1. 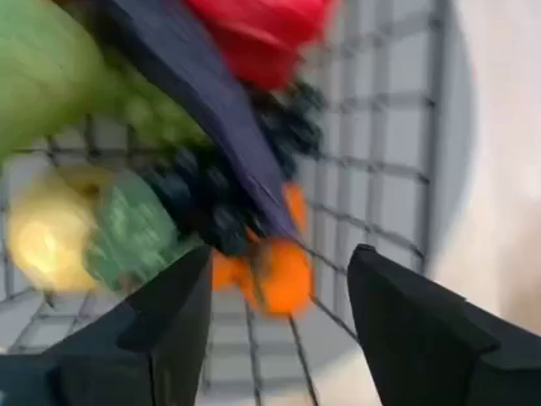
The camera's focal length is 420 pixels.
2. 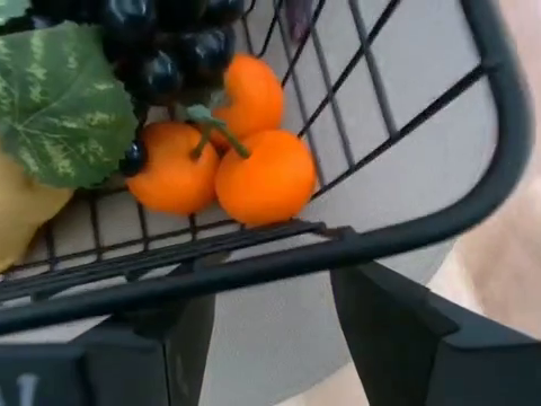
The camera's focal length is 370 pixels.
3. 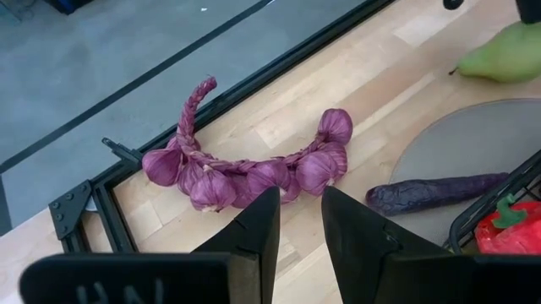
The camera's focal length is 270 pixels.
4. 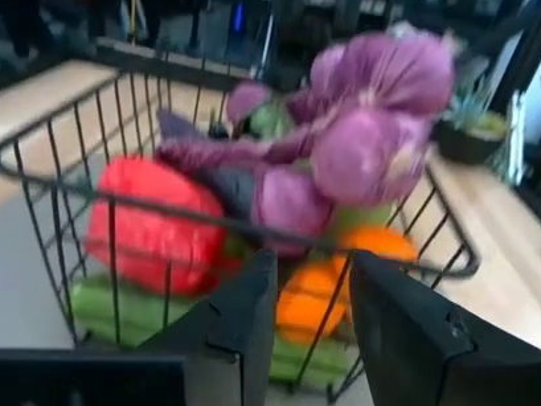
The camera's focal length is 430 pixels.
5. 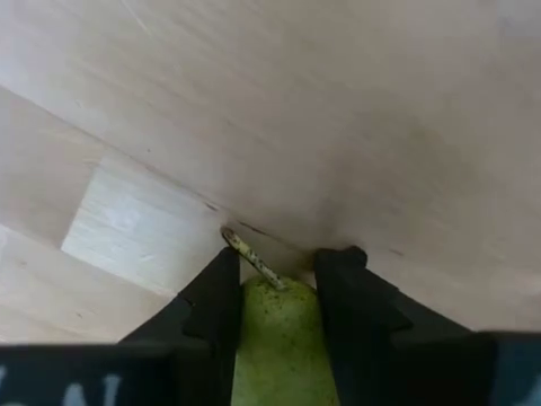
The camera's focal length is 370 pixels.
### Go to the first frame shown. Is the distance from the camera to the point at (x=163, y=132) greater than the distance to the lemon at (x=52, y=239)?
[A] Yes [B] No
[A]

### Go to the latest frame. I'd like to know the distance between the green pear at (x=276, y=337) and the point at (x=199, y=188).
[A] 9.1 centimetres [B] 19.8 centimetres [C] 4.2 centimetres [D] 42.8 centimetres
[C]

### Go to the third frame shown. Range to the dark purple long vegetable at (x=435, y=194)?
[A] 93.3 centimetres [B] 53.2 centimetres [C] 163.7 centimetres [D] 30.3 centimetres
[D]

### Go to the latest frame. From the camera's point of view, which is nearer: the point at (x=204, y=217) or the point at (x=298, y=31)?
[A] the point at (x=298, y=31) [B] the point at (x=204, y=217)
[A]

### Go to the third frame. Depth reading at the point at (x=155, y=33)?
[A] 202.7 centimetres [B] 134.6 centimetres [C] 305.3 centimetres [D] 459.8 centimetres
[A]

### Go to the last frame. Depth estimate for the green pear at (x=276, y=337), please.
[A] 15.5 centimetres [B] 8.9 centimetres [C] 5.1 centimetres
[B]

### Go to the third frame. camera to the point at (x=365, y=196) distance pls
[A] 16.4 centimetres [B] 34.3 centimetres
[B]

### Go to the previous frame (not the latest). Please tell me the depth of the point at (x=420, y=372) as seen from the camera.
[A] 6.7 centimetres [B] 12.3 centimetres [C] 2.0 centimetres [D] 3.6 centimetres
[A]

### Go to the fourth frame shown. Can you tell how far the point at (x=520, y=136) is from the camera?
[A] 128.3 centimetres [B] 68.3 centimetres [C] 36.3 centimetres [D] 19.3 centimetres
[B]

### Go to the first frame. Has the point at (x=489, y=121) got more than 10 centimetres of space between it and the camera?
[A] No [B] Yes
[B]

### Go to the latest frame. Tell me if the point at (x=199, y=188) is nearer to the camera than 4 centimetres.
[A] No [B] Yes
[A]

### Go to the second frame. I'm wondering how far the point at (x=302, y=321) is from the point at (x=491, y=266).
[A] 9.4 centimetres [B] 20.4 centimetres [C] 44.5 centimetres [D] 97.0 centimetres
[A]

